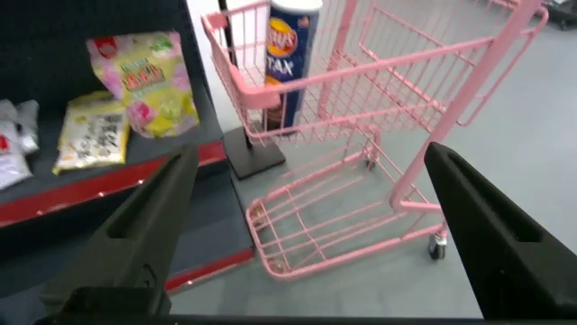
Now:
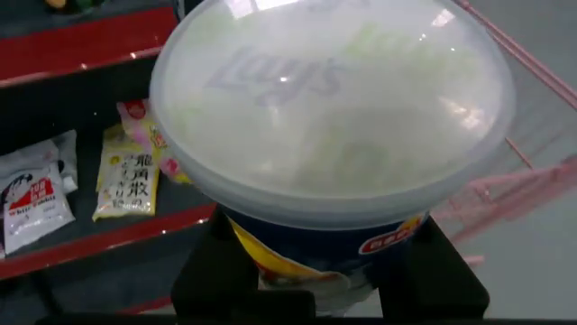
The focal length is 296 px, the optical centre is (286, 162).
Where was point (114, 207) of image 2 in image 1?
[79, 157]
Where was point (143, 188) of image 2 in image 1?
[112, 140]
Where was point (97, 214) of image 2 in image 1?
[59, 166]
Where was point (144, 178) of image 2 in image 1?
[113, 132]
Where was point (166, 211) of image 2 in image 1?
[137, 161]
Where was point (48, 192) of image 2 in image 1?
[2, 147]
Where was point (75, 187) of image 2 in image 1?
[34, 146]
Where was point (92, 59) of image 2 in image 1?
out of view
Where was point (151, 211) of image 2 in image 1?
[121, 161]
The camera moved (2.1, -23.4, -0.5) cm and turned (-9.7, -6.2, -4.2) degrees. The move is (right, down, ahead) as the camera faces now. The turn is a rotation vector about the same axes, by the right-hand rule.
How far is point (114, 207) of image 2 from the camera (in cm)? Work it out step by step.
Same point in image 1: (79, 157)
Lens distortion: small
Corrected for the turn = (79, 157) rotated by (9.7, 6.2, 4.2) degrees = (123, 95)
Shift in y = 95 - 207 = -112 px
Pixels from centre = 95 - 162 = -67 px
Depth = (focal length × move down - pixels from centre × move ahead) / shift = (296 × (-23.4) - (-67) × (-0.5)) / (-112) = (-6926.4 - 33.5) / (-112) = -6959.9 / (-112) = 62.1 cm
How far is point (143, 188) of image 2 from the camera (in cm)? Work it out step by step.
Same point in image 1: (112, 140)
Lens distortion: small
Corrected for the turn = (112, 140) rotated by (9.7, 6.2, 4.2) degrees = (152, 80)
Shift in y = 80 - 188 = -108 px
Pixels from centre = 80 - 162 = -82 px
Depth = (focal length × move down - pixels from centre × move ahead) / shift = (296 × (-23.4) - (-82) × (-0.5)) / (-108) = (-6926.4 - 41) / (-108) = -6967.4 / (-108) = 64.5 cm
